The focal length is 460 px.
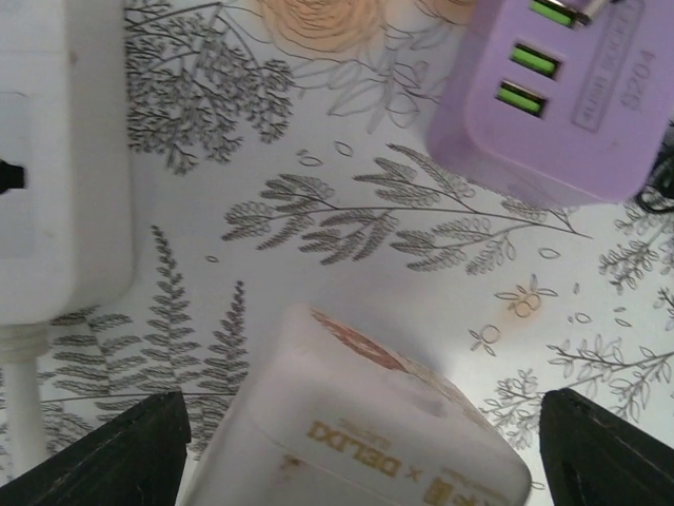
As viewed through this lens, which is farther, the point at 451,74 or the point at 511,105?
the point at 451,74

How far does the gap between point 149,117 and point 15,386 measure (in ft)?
0.25

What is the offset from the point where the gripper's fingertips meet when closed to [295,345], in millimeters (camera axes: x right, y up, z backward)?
(-13, 17, 11)

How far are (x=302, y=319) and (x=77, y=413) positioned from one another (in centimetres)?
7.5

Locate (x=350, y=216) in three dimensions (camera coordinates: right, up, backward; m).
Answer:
(0.004, 0.011, -0.133)

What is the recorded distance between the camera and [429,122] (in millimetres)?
132

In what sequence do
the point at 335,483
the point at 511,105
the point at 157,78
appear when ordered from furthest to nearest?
the point at 157,78 → the point at 511,105 → the point at 335,483

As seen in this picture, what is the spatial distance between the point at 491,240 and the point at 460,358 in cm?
3.7

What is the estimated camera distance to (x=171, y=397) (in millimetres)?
91

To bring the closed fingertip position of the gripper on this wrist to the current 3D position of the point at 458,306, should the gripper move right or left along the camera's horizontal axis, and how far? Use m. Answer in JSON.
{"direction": "right", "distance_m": 0.032}

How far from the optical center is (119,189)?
4.76 inches

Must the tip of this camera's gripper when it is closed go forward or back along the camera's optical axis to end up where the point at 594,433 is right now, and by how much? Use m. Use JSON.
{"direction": "back", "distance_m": 0.025}

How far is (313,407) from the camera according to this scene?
7.7 cm

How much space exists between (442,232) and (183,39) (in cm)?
9.1

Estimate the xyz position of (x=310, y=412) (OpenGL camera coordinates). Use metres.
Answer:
(-0.004, -0.027, -0.077)

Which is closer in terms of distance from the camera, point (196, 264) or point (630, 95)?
point (630, 95)

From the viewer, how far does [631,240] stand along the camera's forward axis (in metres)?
0.14

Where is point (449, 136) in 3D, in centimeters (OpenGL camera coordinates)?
(2.8, 2.9, -11.4)

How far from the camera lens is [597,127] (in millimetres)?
105

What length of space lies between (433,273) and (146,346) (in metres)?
0.09

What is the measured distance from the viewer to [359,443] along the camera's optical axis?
3.07 inches

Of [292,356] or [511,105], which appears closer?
[292,356]

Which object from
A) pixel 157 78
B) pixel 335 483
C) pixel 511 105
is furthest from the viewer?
pixel 157 78

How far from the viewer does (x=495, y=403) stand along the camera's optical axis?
140 millimetres

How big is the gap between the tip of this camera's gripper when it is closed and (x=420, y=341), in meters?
0.05

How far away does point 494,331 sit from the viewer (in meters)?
0.14

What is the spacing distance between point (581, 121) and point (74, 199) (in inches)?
4.54
